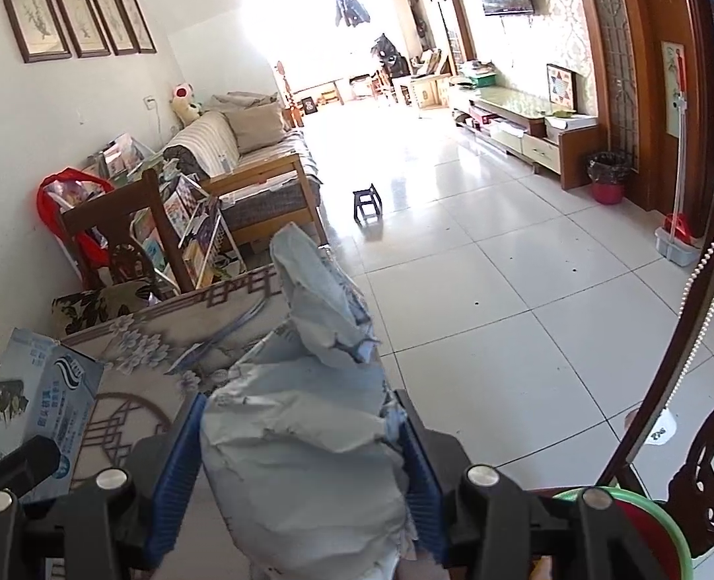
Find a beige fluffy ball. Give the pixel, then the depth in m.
This image doesn't seem to have a beige fluffy ball in it.
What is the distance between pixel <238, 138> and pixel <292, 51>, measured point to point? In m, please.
2.09 m
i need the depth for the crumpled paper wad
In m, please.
0.09 m
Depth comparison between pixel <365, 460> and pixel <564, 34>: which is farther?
Pixel <564, 34>
